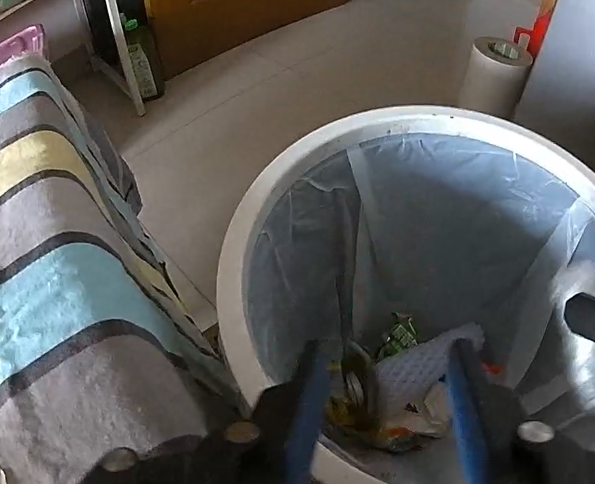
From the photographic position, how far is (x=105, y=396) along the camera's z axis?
123 millimetres

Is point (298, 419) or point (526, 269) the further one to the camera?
point (526, 269)

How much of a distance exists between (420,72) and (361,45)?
22.3cm

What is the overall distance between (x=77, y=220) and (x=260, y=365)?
0.106 metres

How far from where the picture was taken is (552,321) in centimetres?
25.8

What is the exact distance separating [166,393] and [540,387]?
0.259m

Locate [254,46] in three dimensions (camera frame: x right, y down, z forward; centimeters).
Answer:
(-15.7, -60.2, 122.1)

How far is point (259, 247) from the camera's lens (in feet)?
0.707

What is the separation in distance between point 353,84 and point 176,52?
520 millimetres

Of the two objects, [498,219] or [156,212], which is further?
[156,212]

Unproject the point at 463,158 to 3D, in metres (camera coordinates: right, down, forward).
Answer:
(0.111, -0.058, 0.265)

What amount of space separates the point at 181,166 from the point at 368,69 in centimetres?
60.1

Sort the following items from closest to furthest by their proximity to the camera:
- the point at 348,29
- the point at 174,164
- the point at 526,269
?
the point at 526,269 < the point at 174,164 < the point at 348,29

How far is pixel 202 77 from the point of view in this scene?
112.9 centimetres

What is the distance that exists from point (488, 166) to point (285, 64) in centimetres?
101.4

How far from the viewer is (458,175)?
10.78 inches

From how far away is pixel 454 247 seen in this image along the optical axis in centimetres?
30.6

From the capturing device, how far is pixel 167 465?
76 millimetres

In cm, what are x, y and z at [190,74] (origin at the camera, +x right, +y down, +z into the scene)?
(-32.9, -47.9, 114.1)

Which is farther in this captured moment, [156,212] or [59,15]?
[59,15]

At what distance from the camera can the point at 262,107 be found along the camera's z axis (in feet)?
3.394

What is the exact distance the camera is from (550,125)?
22.33 inches

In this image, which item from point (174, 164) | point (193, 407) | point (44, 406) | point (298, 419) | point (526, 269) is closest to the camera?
point (298, 419)
